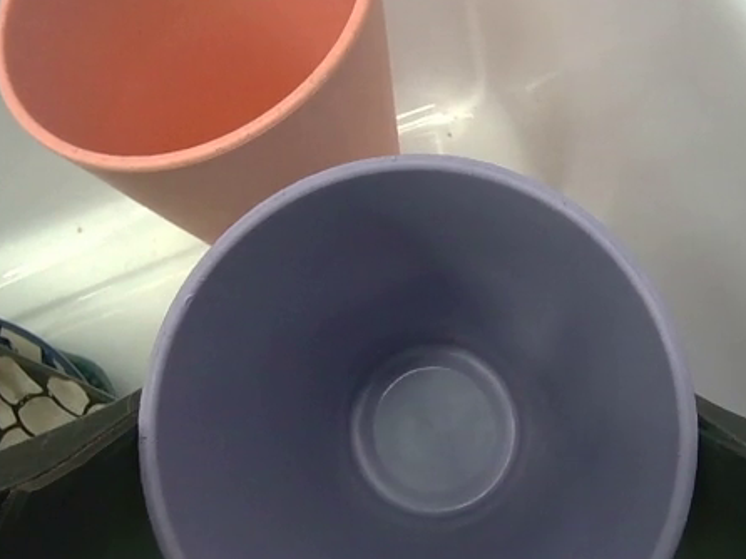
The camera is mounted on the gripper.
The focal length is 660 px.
Input: Would the purple cup near (420, 412) have to shift right in the image to move horizontally toward the orange cup near (193, 47)?
Output: No.
Input: Which of the orange cup near (193, 47) or the purple cup near (420, 412) survives longer if the picture is cropped upward from its bottom?
Output: The orange cup.
Input: Moving from the orange cup near (193, 47) to the purple cup near (420, 412), does the horizontal pixel coordinate increase?
Output: Yes.
